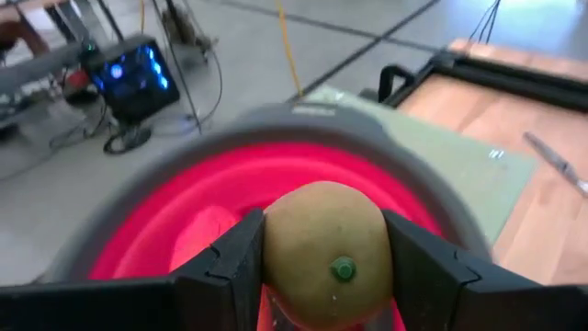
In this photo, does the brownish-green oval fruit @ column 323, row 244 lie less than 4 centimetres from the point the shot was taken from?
nope
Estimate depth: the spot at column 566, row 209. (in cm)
Estimated at 38.0 centimetres.
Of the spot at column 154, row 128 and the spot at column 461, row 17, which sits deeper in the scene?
The spot at column 461, row 17 is further.
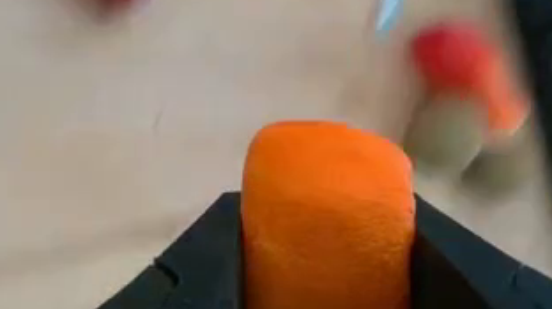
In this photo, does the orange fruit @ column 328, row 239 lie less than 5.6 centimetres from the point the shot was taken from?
nope
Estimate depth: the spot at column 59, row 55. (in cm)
Estimated at 28.9 centimetres.
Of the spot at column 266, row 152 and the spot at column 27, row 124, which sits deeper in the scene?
The spot at column 27, row 124 is further.
